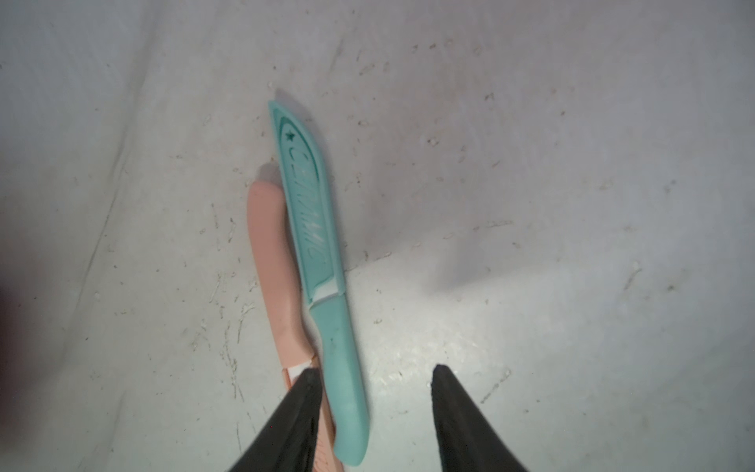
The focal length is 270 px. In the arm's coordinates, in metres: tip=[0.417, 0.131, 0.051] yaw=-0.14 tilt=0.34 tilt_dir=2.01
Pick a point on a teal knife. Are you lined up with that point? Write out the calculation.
Teal knife: pixel (302, 166)
Where the gripper would land: (388, 327)
Offset right in the image ≈ -0.038 m
Offset up in the image ≈ 0.071 m
Image right, in the arm's axes = (cos(yaw), sin(yaw)) = (cos(-0.14), sin(-0.14)) = (0.990, -0.140)
Image up, in the arm's axes = (-sin(yaw), cos(yaw)) = (0.140, 0.990)
Move = offset right · image right + offset up · image up = -0.038 · (0.990, -0.140) + 0.071 · (0.140, 0.990) = (-0.028, 0.076) m
Target = tip + move = (0.417, 0.131) + (-0.028, 0.076) = (0.389, 0.207) m
Distance to move = √((-0.028)² + 0.076²) = 0.081 m
Lined up (within 0.02 m)? 0.081 ≥ 0.02, so no
